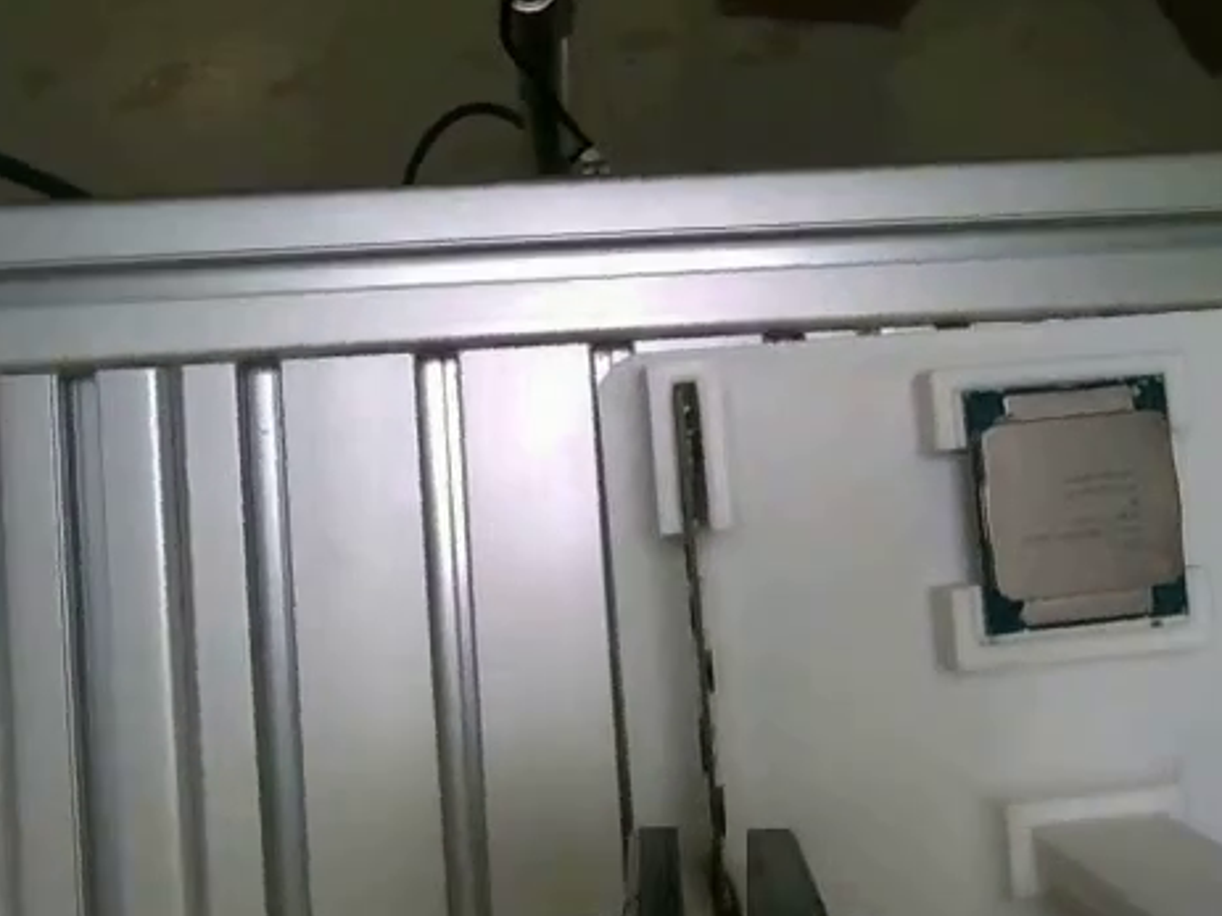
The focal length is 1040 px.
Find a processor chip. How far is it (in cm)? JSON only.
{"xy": [1078, 487], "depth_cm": 22.1}
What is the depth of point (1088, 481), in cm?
22.1
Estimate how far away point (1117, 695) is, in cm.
23.1
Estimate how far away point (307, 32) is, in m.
1.11
